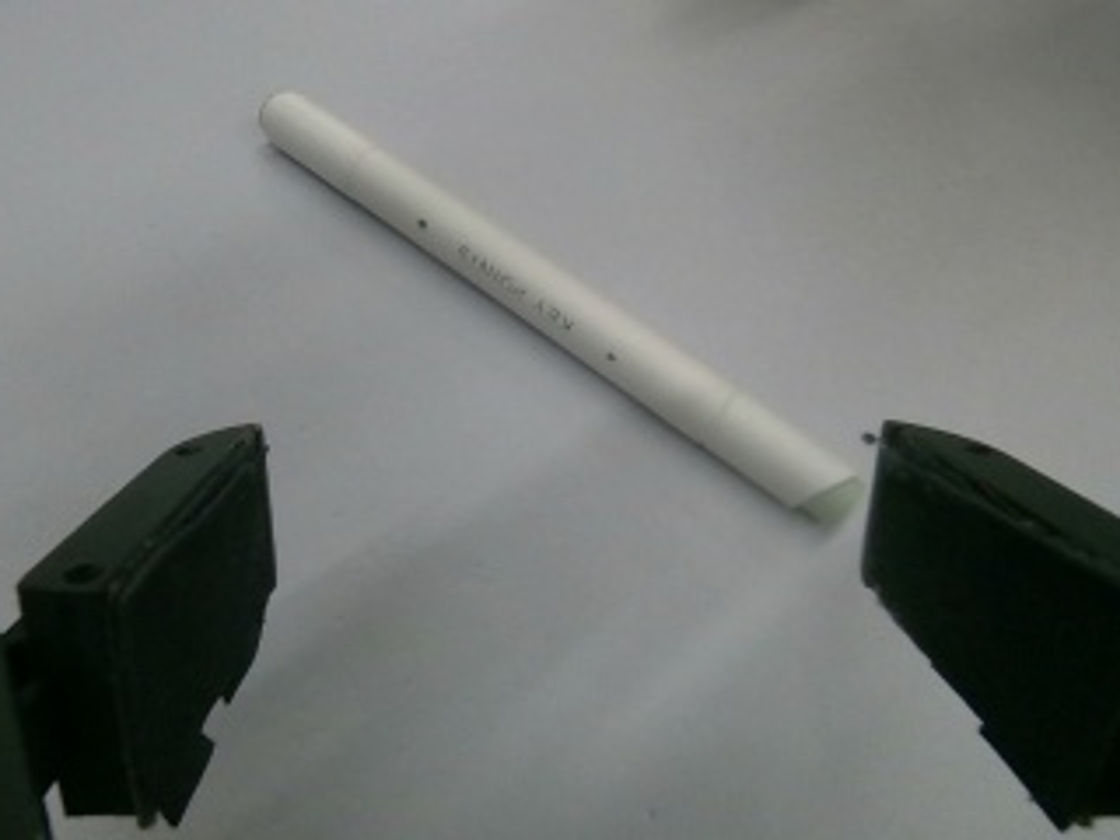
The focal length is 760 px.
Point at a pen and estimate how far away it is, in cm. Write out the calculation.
Position in the image: (551, 299)
Endpoints: (267, 100), (848, 508)
Size in pixels = √((848 - 267)² + (508 - 100)²) = 710 px
Physical size ≈ 14.5 cm
Depth = focal length × physical size / size in pixels = 760 × 14.5 / 710 = 15.5 cm
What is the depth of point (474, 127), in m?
0.183
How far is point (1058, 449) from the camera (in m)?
0.158
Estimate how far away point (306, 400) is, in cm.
14.4
